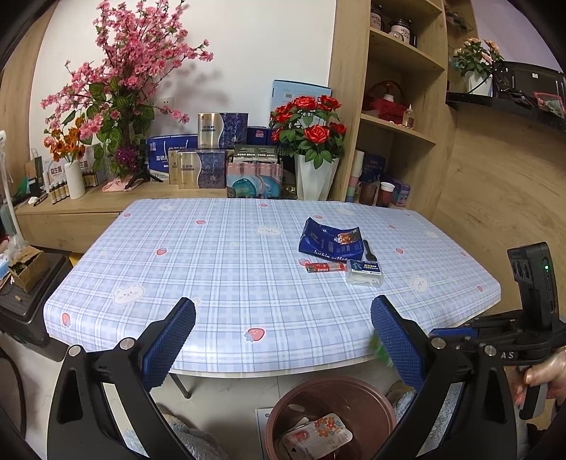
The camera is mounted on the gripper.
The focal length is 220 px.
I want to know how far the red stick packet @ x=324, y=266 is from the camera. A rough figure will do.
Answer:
0.45 m
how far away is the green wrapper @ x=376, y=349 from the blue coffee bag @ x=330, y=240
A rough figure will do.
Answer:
0.30 m
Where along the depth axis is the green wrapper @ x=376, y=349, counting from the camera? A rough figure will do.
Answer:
0.30 m
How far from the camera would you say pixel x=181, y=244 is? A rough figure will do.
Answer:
0.48 m
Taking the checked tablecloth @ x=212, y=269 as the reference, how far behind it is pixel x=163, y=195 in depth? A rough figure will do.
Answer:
0.39 m
